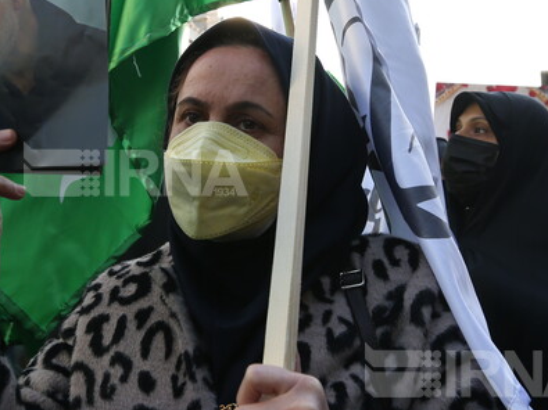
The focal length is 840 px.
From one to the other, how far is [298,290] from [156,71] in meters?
1.86

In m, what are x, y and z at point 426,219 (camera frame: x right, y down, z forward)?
(0.29, 0.03, 1.62)

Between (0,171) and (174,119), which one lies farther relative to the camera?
(174,119)

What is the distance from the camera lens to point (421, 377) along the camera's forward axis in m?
1.53

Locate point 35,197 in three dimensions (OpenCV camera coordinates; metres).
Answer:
(-0.90, -0.03, 3.15)

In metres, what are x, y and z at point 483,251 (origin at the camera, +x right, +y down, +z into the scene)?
(0.69, 0.15, 2.85)

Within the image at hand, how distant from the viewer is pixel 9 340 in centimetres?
314

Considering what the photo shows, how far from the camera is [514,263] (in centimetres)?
276

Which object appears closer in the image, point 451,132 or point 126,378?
point 126,378

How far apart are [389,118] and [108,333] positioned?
2.35ft

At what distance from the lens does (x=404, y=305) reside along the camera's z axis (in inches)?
63.1

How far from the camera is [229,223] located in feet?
5.42

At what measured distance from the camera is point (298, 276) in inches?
54.3

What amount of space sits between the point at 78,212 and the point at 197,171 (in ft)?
5.26

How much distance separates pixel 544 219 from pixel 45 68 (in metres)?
1.97

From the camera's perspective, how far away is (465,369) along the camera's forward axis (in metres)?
1.51

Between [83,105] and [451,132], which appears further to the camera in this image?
[451,132]

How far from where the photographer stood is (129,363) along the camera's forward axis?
1.65 m

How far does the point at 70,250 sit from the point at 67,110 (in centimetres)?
177

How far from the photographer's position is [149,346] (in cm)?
167

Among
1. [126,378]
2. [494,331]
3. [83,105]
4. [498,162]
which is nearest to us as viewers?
[83,105]

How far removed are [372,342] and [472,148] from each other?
1.71m

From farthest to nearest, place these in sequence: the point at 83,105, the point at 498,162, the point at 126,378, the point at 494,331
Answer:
the point at 498,162 → the point at 494,331 → the point at 126,378 → the point at 83,105
